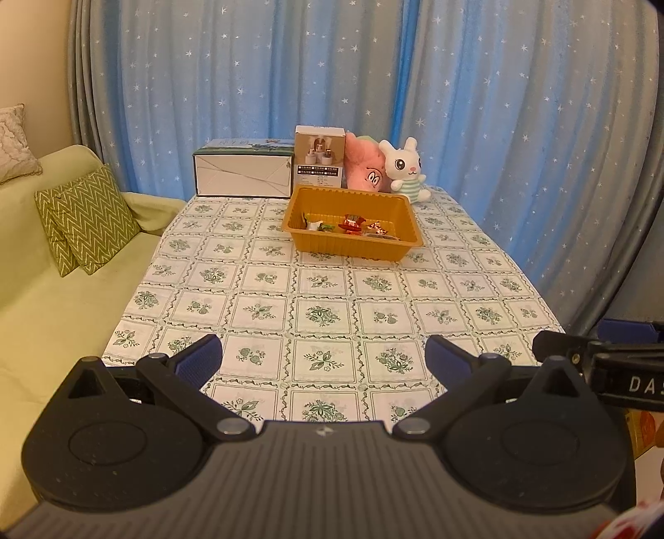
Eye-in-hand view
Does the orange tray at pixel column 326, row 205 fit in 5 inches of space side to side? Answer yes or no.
No
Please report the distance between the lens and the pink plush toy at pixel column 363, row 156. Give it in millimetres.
827 millimetres
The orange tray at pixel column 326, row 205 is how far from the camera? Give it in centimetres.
75.1 centimetres
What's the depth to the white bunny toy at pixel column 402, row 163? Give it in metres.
0.801 metres
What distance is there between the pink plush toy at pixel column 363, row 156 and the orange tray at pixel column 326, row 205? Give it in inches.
8.0 inches
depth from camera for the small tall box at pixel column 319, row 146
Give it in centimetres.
78.7 centimetres
